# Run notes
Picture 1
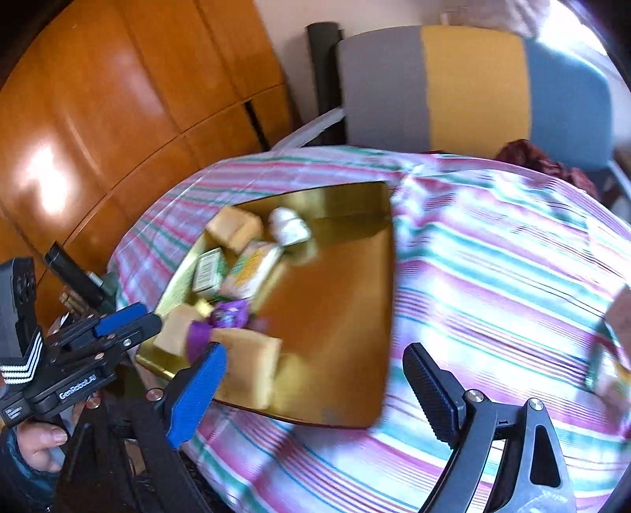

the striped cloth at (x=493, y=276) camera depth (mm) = 214
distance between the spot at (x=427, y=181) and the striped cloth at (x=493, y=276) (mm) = 200
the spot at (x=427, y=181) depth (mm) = 341
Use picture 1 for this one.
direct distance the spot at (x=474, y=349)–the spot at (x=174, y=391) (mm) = 226
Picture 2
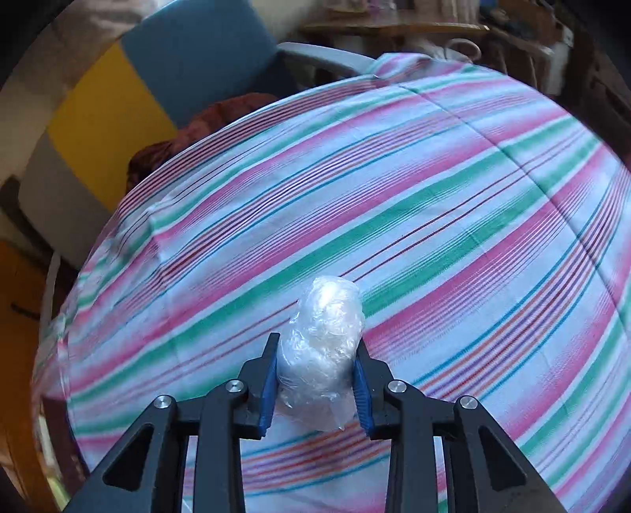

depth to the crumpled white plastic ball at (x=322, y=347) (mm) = 95
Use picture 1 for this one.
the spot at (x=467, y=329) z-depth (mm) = 191
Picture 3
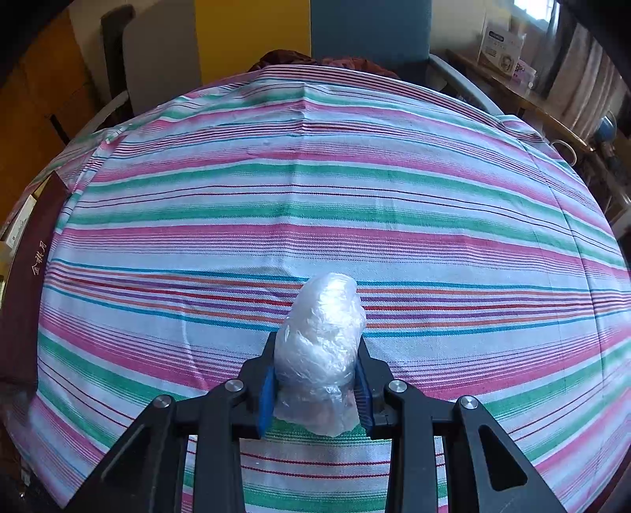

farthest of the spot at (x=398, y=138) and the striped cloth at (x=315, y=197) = spot at (x=398, y=138)
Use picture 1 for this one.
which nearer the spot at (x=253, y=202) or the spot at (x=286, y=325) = spot at (x=286, y=325)
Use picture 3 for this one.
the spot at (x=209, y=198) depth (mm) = 170
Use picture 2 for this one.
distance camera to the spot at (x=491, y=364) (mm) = 101
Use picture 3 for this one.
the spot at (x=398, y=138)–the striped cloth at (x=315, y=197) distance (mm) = 117
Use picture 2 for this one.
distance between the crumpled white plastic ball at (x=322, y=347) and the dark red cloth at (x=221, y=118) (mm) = 503
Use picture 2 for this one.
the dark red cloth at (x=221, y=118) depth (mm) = 396
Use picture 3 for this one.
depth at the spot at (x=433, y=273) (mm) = 141
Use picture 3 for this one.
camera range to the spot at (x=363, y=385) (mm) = 84
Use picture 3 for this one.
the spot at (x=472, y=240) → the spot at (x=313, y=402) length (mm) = 154
